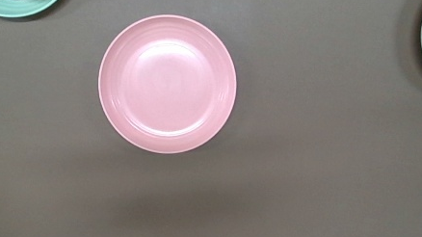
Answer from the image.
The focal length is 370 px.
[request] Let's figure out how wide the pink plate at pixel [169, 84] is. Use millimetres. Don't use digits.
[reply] One hundred ninety-eight millimetres
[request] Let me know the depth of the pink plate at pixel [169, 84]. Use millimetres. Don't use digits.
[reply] Five hundred fifty-five millimetres
